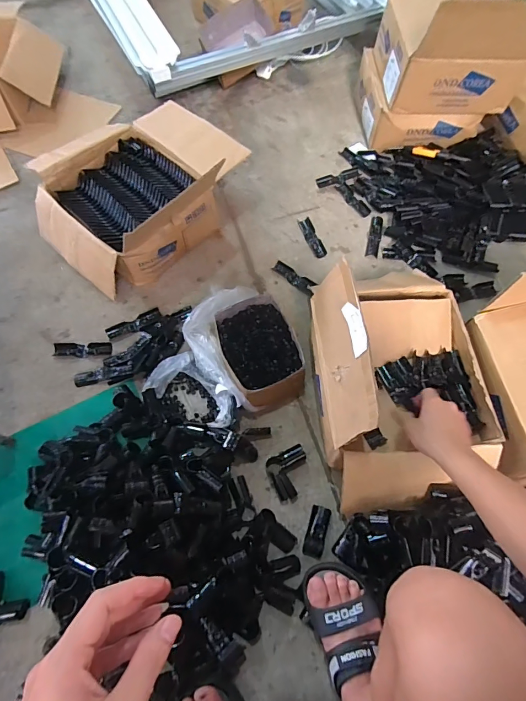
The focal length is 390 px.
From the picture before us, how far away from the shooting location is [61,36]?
1407 mm

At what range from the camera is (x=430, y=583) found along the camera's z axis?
0.33 meters

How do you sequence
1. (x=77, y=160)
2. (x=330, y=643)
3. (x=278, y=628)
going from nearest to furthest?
1. (x=330, y=643)
2. (x=278, y=628)
3. (x=77, y=160)

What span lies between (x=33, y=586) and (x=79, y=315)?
55.2 centimetres

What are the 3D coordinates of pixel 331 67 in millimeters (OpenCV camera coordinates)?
(226, -939, 1301)

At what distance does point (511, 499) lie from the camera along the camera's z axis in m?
0.45

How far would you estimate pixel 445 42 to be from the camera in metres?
0.87

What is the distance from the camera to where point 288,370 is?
79.4 cm

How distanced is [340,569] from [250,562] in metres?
0.15

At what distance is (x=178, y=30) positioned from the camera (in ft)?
4.89

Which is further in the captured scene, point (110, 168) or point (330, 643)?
point (110, 168)

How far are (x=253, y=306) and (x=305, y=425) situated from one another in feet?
0.90

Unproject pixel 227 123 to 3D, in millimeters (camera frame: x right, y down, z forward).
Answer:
(-111, -709, 1226)

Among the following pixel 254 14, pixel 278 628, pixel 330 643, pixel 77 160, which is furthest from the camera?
pixel 254 14

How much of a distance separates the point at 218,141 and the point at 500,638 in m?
1.01

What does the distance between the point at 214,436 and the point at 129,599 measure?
45.9 cm

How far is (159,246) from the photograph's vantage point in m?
0.88

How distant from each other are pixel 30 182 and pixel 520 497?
1325mm

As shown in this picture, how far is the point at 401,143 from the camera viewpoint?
109.3 centimetres

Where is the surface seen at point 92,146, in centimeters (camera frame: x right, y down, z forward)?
(-43.8, -52.3, 100.7)

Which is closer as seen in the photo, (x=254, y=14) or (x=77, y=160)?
(x=77, y=160)

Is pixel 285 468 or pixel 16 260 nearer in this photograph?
pixel 285 468

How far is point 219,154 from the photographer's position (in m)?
0.94
